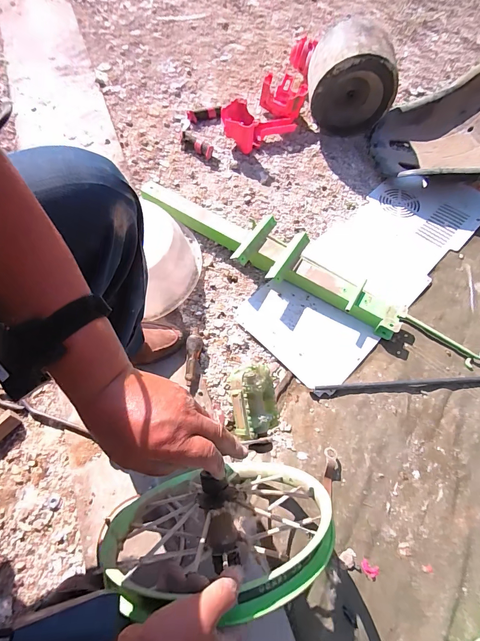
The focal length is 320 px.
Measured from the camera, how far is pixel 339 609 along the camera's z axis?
537mm

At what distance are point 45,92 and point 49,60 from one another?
19.6 cm

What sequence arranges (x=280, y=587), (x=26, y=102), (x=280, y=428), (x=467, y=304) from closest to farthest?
(x=280, y=587) < (x=280, y=428) < (x=467, y=304) < (x=26, y=102)

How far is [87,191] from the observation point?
326 millimetres

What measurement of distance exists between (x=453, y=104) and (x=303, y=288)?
78.4 cm

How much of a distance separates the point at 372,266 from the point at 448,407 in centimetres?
36.7

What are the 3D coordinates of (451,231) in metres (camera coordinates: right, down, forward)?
(0.565, -0.237, 0.883)

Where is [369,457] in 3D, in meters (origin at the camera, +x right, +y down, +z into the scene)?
(0.256, 0.272, 0.641)

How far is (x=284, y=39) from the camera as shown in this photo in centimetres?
127.5

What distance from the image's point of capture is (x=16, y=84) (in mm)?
1132

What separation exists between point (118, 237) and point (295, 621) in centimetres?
65.2

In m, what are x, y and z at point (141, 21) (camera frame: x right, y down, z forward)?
(-0.408, -1.228, 1.352)

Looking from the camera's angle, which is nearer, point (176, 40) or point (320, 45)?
point (320, 45)

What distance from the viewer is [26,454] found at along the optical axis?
637 millimetres

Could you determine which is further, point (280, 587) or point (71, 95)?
point (71, 95)

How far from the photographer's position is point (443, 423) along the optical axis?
67.1 centimetres

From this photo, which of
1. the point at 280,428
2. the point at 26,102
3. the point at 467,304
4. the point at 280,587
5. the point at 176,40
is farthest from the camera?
the point at 176,40

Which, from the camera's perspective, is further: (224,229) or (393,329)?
(224,229)

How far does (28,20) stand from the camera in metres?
1.355

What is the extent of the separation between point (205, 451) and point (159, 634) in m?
0.143

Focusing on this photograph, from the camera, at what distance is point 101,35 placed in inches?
51.88

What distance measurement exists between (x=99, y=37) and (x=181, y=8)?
380 mm

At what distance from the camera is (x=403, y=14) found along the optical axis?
51.61 inches
